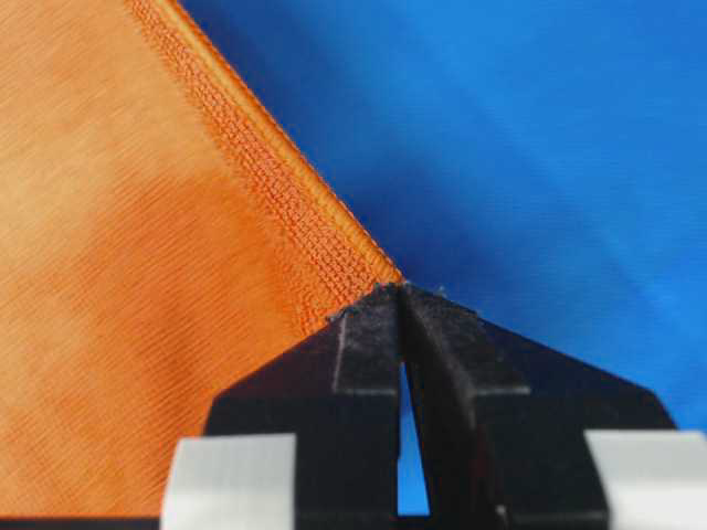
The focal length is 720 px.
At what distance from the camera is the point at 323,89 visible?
0.225 metres

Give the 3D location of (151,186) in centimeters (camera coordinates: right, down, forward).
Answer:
(-5.7, -2.6, 20.9)

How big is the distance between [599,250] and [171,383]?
0.415ft

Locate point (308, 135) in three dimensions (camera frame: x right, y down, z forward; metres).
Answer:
(-0.012, -0.043, 0.222)

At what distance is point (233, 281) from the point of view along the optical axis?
7.93 inches

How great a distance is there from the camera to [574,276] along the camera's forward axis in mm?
206

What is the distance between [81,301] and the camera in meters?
0.205

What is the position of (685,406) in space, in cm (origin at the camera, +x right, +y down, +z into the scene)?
(9.3, 3.6, 19.8)

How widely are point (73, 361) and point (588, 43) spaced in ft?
0.581

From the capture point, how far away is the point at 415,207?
21.4 centimetres

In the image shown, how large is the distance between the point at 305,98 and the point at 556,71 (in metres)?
0.077

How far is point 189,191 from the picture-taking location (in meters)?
0.207

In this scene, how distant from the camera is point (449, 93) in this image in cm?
22.0

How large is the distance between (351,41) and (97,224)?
0.096m

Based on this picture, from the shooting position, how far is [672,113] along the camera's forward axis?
0.210m

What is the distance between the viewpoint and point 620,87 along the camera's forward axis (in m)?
0.212

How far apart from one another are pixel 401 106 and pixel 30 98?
11.3cm

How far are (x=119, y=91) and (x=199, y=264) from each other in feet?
0.196
